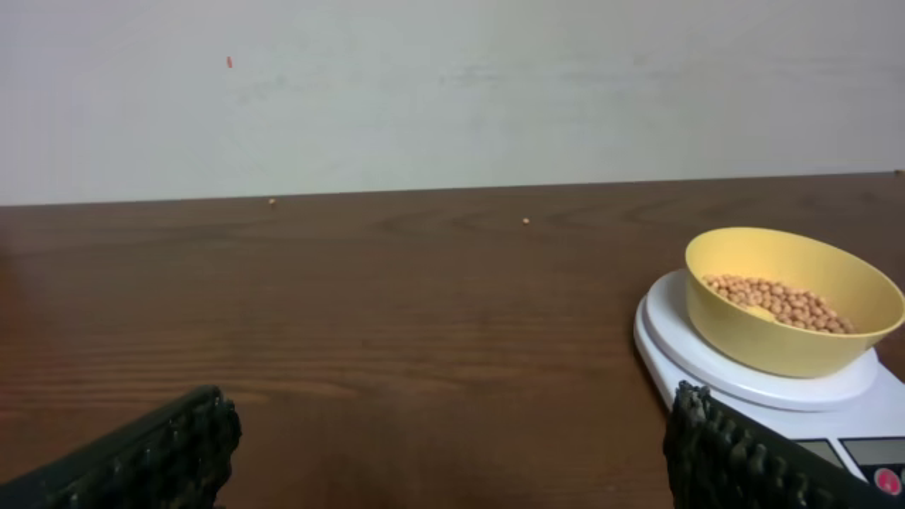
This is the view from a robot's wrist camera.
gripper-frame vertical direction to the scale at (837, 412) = down
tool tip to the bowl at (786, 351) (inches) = 9.8
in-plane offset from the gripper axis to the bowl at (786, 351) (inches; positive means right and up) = [7.4, -3.5]
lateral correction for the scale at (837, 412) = right
